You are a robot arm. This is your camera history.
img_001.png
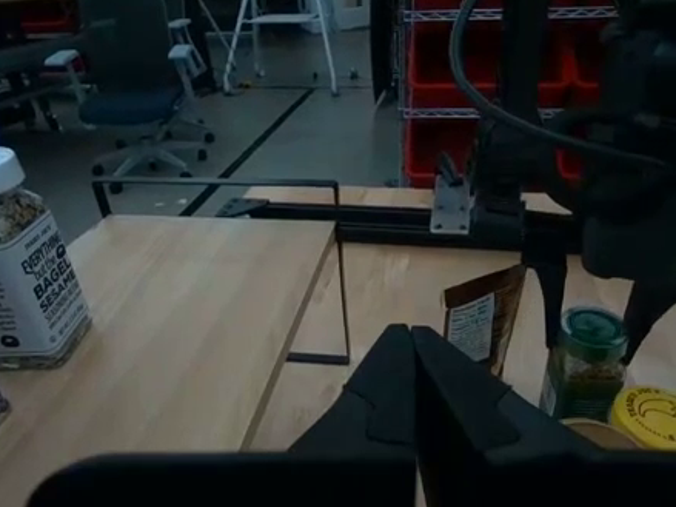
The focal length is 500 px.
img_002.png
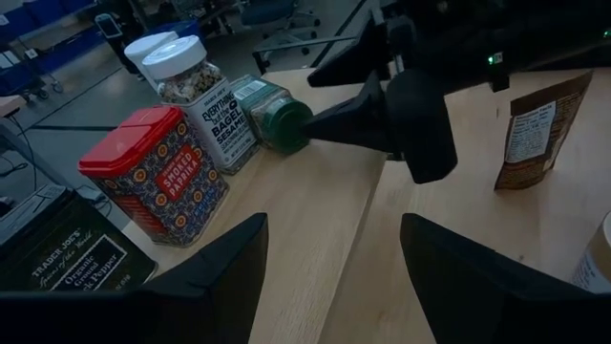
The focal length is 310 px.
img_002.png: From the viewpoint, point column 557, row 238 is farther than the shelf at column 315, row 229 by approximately 0.3 feet.
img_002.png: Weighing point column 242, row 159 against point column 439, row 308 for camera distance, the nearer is point column 439, row 308.
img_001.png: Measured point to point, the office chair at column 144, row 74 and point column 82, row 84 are 1.8 feet apart.
